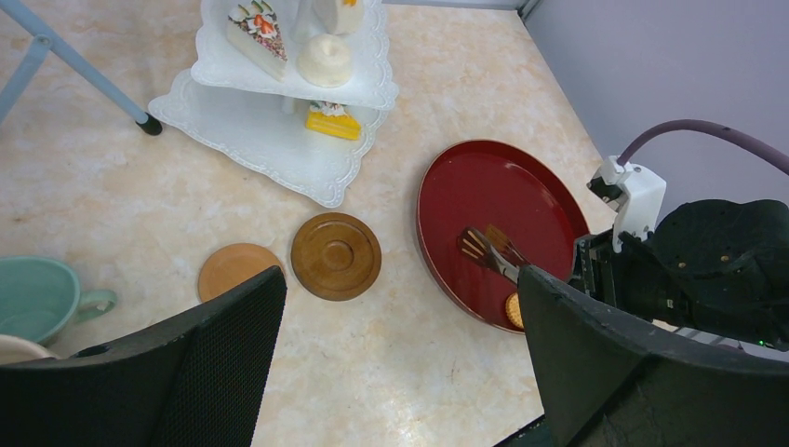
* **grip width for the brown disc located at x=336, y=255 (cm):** 10.9
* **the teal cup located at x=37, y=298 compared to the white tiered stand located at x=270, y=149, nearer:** teal cup
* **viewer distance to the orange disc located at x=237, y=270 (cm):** 43.7
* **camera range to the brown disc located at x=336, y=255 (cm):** 48.7
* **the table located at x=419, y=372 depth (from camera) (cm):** 47.3
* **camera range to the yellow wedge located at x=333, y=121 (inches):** 21.1
